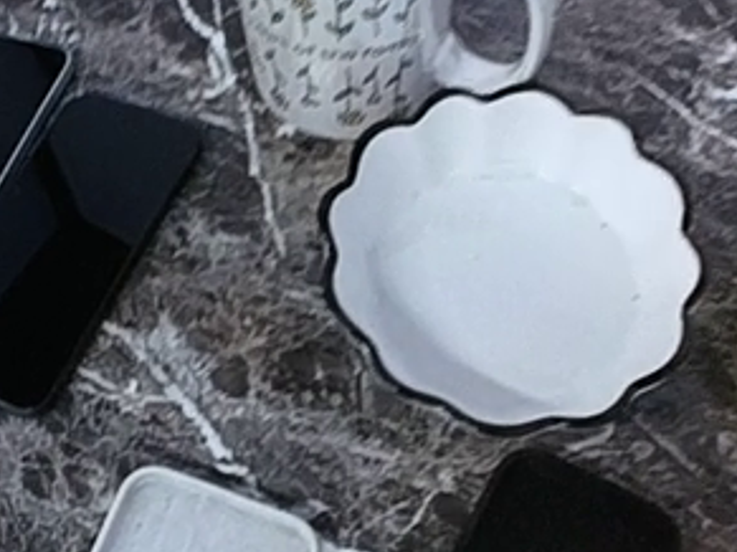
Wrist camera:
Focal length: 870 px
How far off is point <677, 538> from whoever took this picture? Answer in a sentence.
Its depth is about 29.3 cm.
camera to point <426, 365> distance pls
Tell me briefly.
Depth: 30.5 cm.
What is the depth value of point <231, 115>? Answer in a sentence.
I'd estimate 38.4 cm.
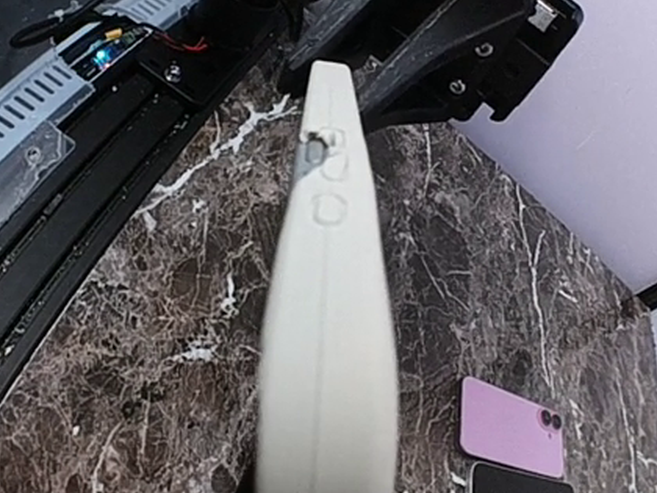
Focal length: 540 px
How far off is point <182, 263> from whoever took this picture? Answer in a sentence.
Its depth is about 33.9 cm.
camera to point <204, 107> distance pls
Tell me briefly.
Depth: 41.4 cm.
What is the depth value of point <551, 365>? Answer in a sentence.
I'd estimate 52.7 cm.
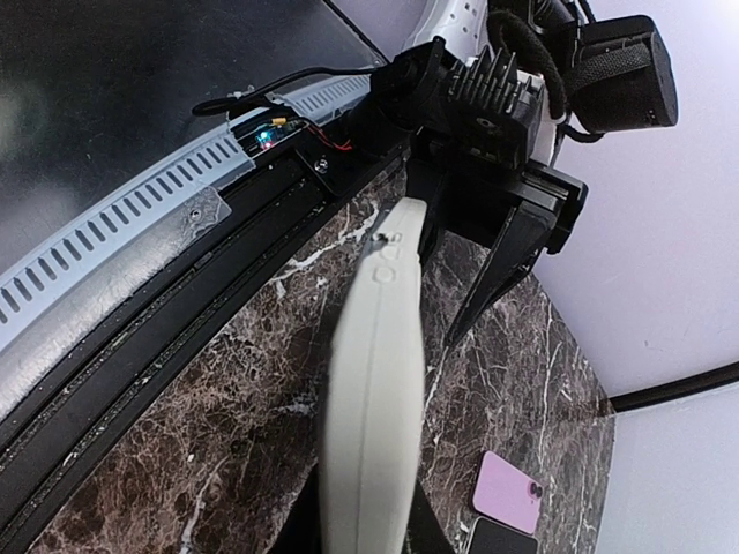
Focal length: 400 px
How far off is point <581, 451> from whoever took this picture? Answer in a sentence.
Its depth is about 54.3 cm.
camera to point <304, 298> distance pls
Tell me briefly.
Depth: 31.9 cm.
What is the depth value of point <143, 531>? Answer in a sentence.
I'd estimate 18.4 cm.
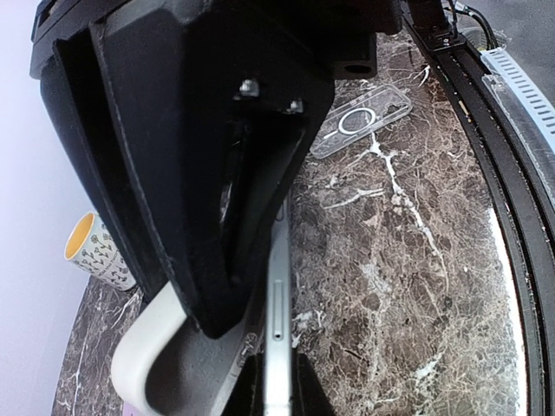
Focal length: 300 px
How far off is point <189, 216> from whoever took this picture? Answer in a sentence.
Its depth is about 5.2 cm.
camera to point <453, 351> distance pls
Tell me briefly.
Depth: 18.2 cm.
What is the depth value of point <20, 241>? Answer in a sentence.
I'd estimate 45.8 cm.
